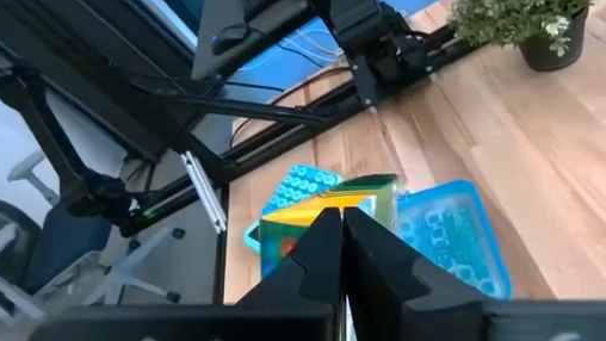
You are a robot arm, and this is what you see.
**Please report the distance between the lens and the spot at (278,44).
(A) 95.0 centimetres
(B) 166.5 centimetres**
A

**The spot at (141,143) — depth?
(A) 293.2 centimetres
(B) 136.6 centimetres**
A

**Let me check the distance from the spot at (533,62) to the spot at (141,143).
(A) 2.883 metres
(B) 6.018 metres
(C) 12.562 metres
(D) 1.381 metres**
A

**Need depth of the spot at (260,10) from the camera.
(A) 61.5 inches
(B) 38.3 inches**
B

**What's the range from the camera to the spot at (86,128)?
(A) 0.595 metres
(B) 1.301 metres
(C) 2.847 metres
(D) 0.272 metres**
C

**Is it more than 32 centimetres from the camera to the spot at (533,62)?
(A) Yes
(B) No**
A

